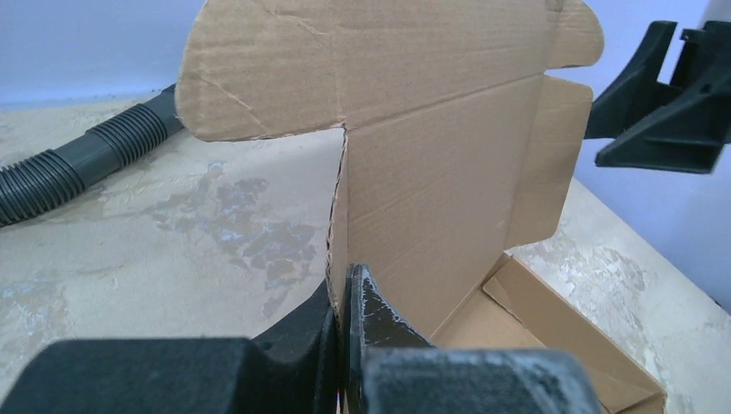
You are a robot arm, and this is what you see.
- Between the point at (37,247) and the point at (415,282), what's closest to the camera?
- The point at (415,282).
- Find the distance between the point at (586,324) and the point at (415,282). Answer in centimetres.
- 24.1 cm.
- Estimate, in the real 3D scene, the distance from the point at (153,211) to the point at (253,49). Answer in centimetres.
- 33.3 cm.
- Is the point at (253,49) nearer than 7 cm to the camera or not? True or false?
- False.
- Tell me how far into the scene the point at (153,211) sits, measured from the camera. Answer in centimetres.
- 36.9 cm.
